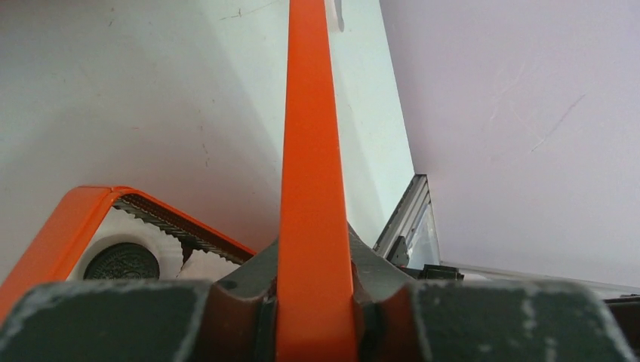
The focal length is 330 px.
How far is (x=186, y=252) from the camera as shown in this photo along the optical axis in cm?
24.9

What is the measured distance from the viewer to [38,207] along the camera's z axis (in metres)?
0.189

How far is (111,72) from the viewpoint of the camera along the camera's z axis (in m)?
0.221

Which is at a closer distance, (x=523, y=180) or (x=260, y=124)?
(x=260, y=124)

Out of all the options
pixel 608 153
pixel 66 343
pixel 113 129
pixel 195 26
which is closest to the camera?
pixel 66 343

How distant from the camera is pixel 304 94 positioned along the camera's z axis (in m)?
0.107

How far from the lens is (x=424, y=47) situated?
64.8 centimetres

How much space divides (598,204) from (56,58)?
0.845 meters

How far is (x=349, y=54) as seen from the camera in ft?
1.621

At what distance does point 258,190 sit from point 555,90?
1.861 ft

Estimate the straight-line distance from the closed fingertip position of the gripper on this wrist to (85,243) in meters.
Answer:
0.120

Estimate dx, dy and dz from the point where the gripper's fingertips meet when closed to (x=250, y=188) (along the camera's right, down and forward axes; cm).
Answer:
(-7.0, -1.1, 17.9)

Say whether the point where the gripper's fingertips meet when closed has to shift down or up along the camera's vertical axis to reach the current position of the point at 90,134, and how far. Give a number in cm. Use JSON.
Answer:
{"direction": "up", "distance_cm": 4.9}

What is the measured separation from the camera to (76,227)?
16.8 centimetres

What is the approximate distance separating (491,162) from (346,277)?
72.8 cm

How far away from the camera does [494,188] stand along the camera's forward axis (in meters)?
0.730

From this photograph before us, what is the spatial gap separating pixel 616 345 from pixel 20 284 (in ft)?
0.758

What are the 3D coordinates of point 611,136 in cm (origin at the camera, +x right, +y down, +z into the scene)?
(51.4, -8.0, 56.9)

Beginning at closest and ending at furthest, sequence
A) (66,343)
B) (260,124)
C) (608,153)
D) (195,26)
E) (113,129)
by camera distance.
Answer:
(66,343), (113,129), (195,26), (260,124), (608,153)

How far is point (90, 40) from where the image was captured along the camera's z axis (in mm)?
210

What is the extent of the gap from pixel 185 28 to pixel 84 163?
0.447 ft

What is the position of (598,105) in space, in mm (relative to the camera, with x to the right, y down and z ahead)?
(480, -132, 556)

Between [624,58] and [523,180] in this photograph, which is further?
[523,180]

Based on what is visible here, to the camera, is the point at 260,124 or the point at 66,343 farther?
the point at 260,124

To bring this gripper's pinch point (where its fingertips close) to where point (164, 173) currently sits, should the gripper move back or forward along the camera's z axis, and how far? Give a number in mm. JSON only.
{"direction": "forward", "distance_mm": 104}

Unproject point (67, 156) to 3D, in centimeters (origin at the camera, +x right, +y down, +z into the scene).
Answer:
(-15.9, -1.6, 20.1)

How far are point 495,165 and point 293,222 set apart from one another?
2.396 feet
